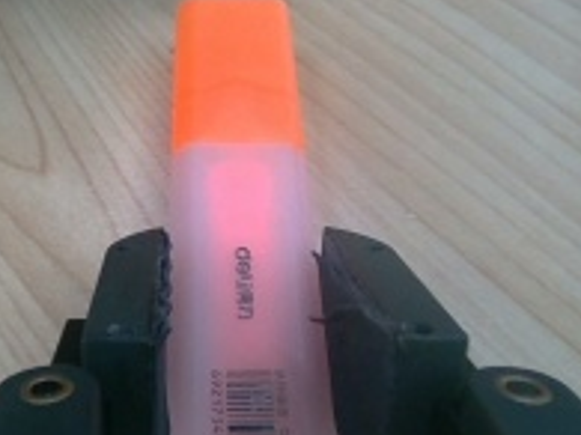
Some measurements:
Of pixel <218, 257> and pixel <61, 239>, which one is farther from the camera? Pixel <61, 239>.
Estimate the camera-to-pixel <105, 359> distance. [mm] Roughly 65 millimetres.
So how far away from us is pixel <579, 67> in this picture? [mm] Roughly 158 millimetres.
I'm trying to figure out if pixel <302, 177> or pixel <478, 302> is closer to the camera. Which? Pixel <302, 177>.
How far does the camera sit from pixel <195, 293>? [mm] Roughly 80 millimetres.
